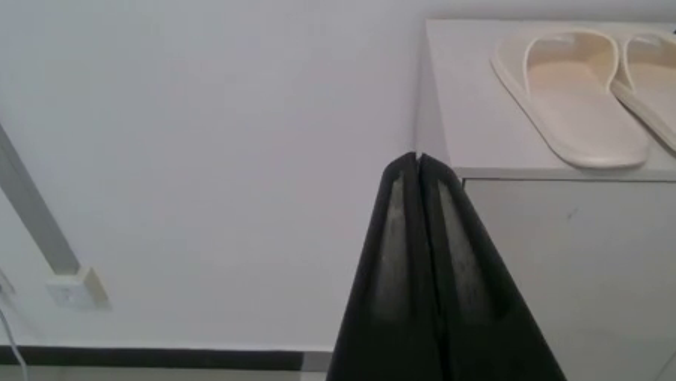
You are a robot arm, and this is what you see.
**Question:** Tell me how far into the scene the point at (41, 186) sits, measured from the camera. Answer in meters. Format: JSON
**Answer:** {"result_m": 0.701}

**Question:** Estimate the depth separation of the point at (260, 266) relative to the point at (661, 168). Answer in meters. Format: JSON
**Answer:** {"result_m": 0.481}

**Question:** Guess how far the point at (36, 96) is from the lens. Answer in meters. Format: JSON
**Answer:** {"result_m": 0.612}

